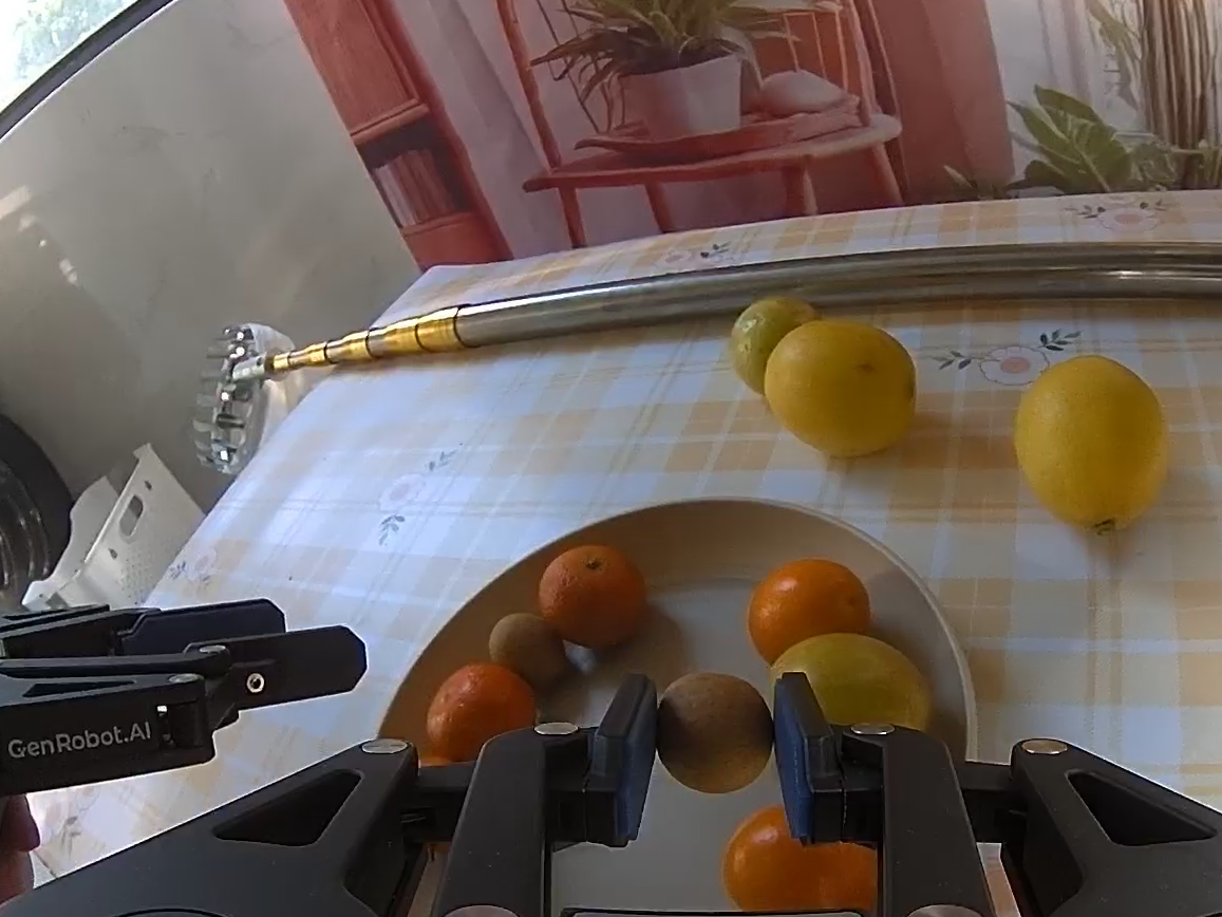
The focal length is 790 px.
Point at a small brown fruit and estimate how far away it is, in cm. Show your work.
Pixel: (713, 744)
Opposite edges: (714, 672), (714, 793)
Apparent span = 793 - 672 = 121 px
Physical span ~ 2.0 cm
Distance = focal length * physical span / apparent span = 790 * 2.0 / 121 = 13.1 cm
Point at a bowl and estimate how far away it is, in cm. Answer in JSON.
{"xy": [947, 649], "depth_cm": 21.4}
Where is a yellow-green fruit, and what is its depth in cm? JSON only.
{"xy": [863, 680], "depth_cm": 19.4}
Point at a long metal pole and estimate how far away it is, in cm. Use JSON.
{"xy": [963, 284], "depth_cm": 36.3}
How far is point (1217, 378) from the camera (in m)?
0.28
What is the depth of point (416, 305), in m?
0.62
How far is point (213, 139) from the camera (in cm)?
102.1
